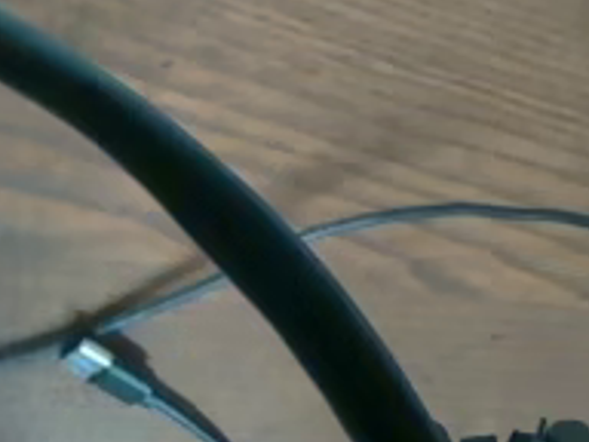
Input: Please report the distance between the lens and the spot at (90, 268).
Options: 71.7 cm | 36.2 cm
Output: 36.2 cm
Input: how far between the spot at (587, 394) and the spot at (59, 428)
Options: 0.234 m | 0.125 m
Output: 0.234 m
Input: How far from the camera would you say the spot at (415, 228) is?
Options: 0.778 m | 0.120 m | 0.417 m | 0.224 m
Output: 0.417 m
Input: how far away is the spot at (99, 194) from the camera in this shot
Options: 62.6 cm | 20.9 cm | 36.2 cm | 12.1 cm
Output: 36.2 cm
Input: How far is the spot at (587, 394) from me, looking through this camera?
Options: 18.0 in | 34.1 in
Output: 18.0 in
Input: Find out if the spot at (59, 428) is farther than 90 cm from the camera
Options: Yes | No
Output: No
